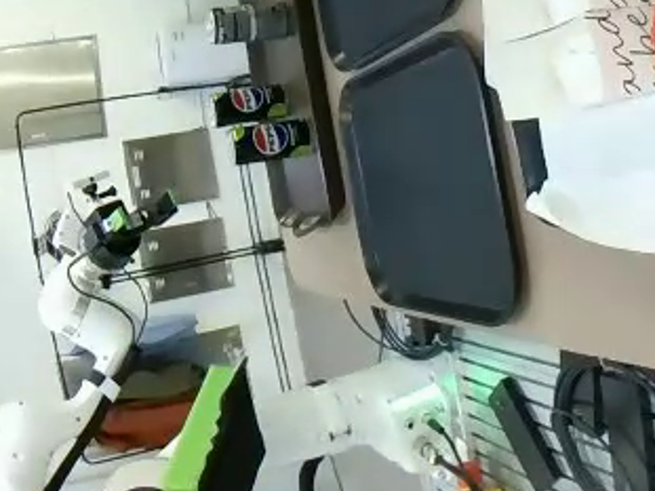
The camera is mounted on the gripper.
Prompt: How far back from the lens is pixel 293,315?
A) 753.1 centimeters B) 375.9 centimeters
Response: B) 375.9 centimeters

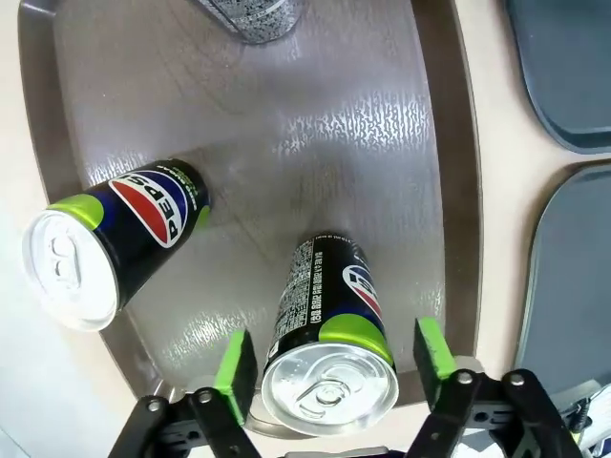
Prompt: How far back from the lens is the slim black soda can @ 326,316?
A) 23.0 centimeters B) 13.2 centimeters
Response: B) 13.2 centimeters

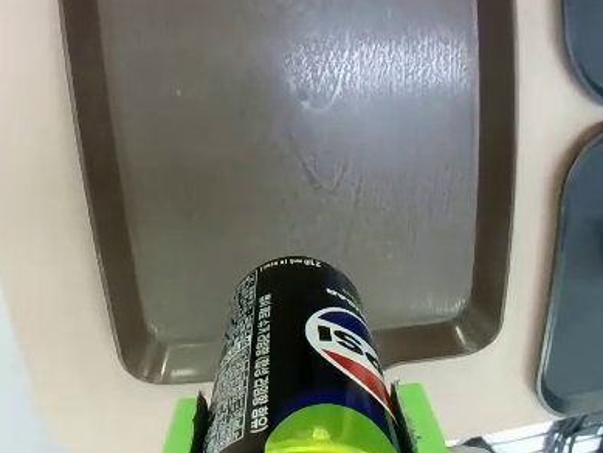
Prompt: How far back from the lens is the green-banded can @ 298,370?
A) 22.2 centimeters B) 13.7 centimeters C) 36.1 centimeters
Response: B) 13.7 centimeters

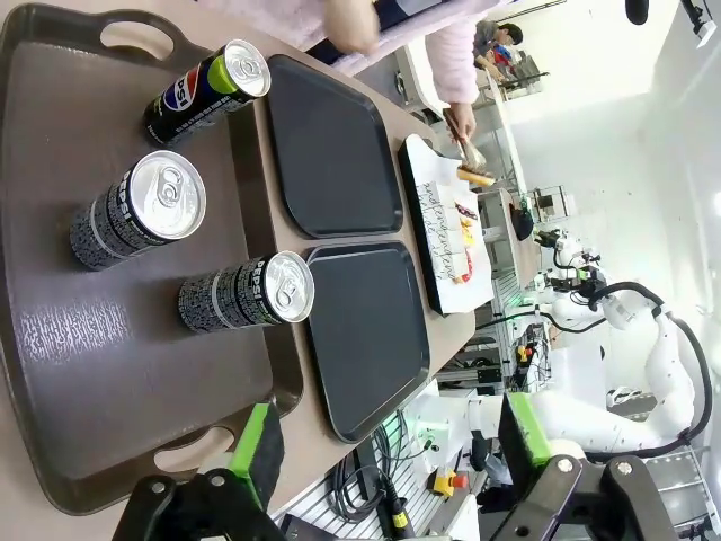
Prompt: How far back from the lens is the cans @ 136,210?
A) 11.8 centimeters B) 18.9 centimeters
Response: B) 18.9 centimeters

